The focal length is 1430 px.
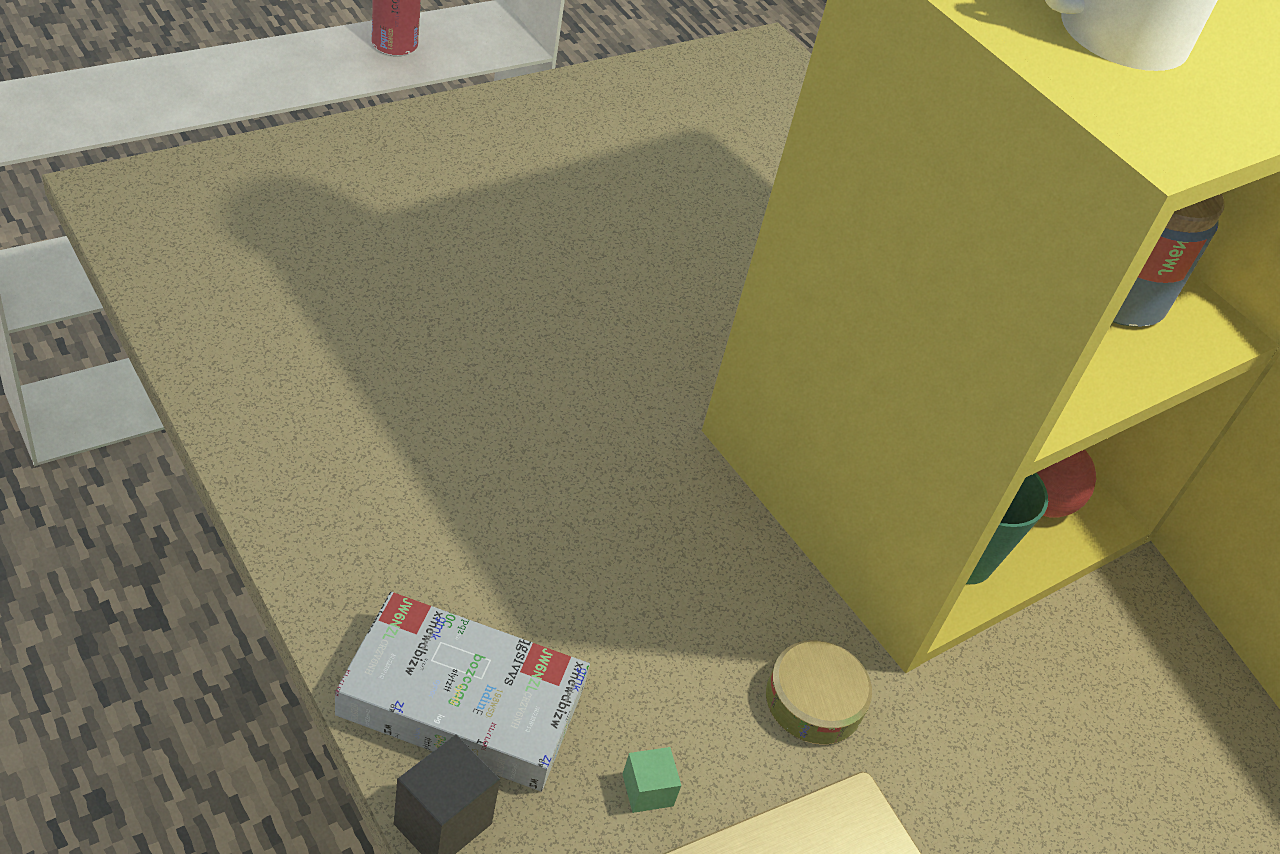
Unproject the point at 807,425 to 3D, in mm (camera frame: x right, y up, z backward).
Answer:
(147, 1, -1255)

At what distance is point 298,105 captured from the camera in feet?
6.31

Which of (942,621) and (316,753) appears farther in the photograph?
(316,753)

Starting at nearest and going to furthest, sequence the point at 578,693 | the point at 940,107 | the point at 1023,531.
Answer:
the point at 940,107 < the point at 578,693 < the point at 1023,531

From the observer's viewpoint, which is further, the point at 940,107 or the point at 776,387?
the point at 776,387

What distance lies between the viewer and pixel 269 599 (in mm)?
1196

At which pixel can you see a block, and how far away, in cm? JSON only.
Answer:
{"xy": [446, 799], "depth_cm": 102.3}

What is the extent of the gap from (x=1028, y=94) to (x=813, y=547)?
20.08 inches

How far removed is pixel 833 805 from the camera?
113.9cm

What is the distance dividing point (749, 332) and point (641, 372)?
0.19 metres

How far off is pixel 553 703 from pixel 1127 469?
2.053 feet

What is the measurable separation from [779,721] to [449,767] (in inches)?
11.61

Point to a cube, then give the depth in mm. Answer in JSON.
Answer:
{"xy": [651, 779], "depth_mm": 1104}

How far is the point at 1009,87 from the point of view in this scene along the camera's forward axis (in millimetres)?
941

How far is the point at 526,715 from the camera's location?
1.12 metres

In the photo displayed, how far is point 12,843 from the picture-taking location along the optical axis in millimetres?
1754

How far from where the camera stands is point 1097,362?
1.15 metres

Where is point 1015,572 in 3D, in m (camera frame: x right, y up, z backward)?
(0.349, -0.135, -1.328)

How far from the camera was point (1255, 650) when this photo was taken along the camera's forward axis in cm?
130.4
